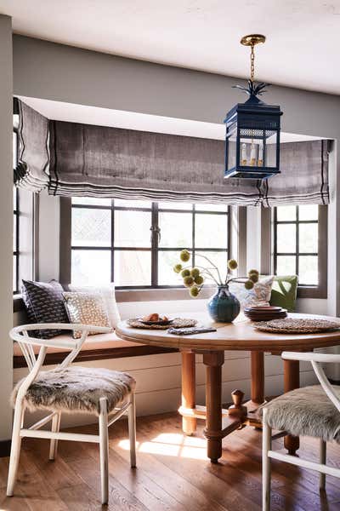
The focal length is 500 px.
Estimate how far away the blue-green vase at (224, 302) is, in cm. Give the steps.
Endpoints: (223, 285), (223, 323)
Real size ≈ 23.0 cm
Size in the image = 323 − 285 = 38 px
Depth = focal length × real size / size in the image = 500 × 23.0 / 38 = 302.6 cm
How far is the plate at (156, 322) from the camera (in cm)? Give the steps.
Endpoints: (140, 322), (172, 320)
Real size ≈ 18.6 cm
Size in the image = √((172 − 140)² + (322 − 320)²) = 32 px
Depth = focal length × real size / size in the image = 500 × 18.6 / 32 = 290.6 cm
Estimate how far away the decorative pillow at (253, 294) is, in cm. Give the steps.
Endpoints: (229, 289), (273, 281)
Real size ≈ 39.2 cm
Size in the image = √((273 − 229)² + (289 − 281)²) = 45 px
Depth = focal length × real size / size in the image = 500 × 39.2 / 45 = 435.6 cm
